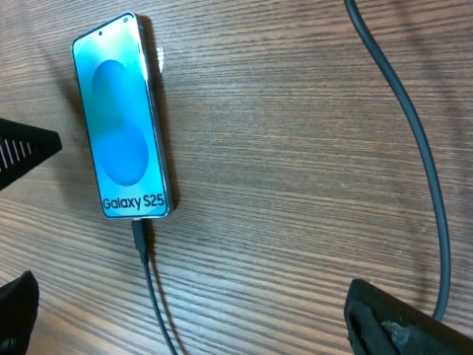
<question>Estimate the actual length of the phone. (Unit: meters) Tell me briefly.</question>
<answer>Somewhere around 0.144 m.</answer>
<question>Along the viewing direction, how far away is the phone? (Unit: meters) Tell me briefly.</question>
<answer>About 0.234 m from the camera.</answer>
